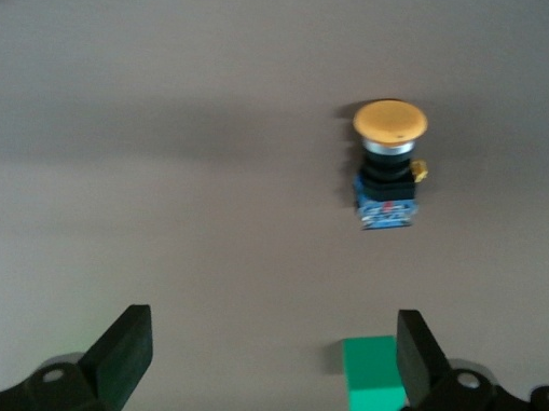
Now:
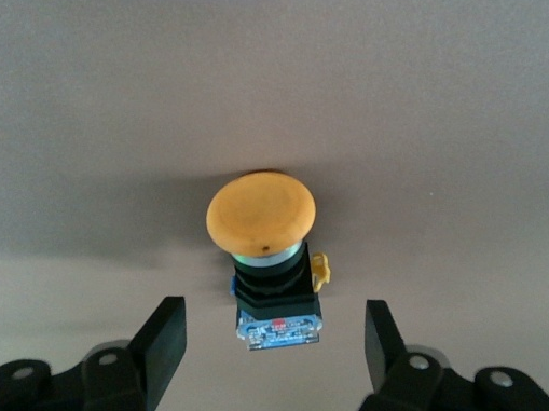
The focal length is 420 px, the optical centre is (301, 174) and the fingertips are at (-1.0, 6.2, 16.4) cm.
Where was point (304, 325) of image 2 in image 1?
[404, 209]
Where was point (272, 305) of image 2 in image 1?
[388, 189]
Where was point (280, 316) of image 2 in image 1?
[390, 199]
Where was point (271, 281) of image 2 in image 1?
[390, 168]
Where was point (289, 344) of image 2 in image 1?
[390, 226]
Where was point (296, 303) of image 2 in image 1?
[403, 188]
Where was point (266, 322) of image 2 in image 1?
[380, 203]
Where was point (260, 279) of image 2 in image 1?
[384, 167]
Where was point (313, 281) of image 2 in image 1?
[414, 175]
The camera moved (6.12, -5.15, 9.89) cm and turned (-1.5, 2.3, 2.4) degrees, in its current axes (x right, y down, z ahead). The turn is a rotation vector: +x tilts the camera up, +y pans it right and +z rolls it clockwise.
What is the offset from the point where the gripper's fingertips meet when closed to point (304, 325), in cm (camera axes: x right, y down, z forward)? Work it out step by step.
In image 1: (404, 209)
Lens distortion: small
With the camera's turn undone = (404, 209) rotated by (1.5, -2.3, -2.4) degrees = (387, 194)
Parallax in y = 194 − 325 = -131 px
Pixels from centre = 194 − 174 = 20 px
Depth = (focal length × move down − pixels from centre × move ahead) ÷ parallax = (420 × (-5.15) − 20 × 9.89) ÷ (-131) = (-2163 − 197.8) ÷ (-131) = -2360.8 ÷ (-131) = 18.0 cm
Right of the camera = (x − centre x) × depth ÷ focal length = (304 − 301) × 18.0 ÷ 420 = 0.1 cm
Down from the camera = (y − centre y) × depth ÷ focal length = (325 − 174) × 18.0 ÷ 420 = 6.5 cm
From the fingertips = (right, down, depth) − fingertips = (0.1, 6.5, 18.0) − (-1.0, 6.2, 16.4) = (1.1, 0.3, 1.6) cm
Between the fingers? no
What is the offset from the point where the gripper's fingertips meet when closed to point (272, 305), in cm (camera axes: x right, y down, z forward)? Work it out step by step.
In image 1: (388, 189)
Lens distortion: small
With the camera's turn undone = (388, 189) rotated by (1.5, -2.3, -2.4) degrees = (371, 175)
Parallax in y = 175 − 305 = -130 px
Pixels from centre = 175 − 174 = 1 px
Depth = (focal length × move down − pixels from centre × move ahead) ÷ parallax = (420 × (-5.15) − 1 × 9.89) ÷ (-130) = (-2163 − 9.89) ÷ (-130) = -2172.89 ÷ (-130) = 16.7 cm
Right of the camera = (x − centre x) × depth ÷ focal length = (272 − 301) × 16.7 ÷ 420 = -1.2 cm
Down from the camera = (y − centre y) × depth ÷ focal length = (305 − 174) × 16.7 ÷ 420 = 5.2 cm
From the fingertips = (right, down, depth) − fingertips = (-1.2, 5.2, 16.7) − (-1.0, 6.2, 16.4) = (-0.2, -1.0, 0.3) cm
Between the fingers? yes
